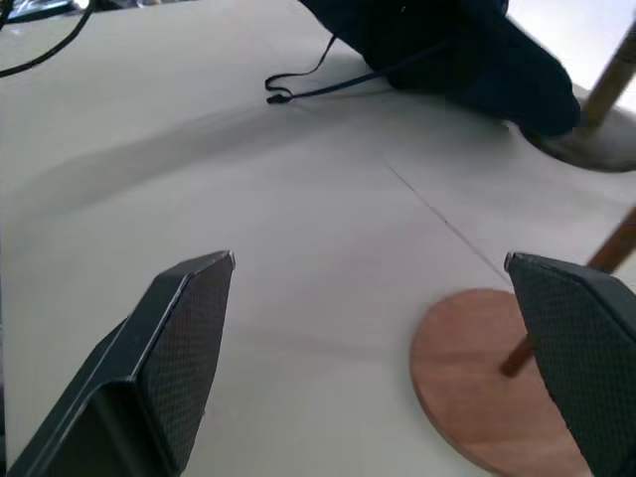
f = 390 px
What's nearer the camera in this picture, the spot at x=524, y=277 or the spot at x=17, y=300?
spot at x=524, y=277

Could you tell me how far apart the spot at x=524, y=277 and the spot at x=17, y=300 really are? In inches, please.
14.5

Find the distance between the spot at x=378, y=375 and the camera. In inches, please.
11.2

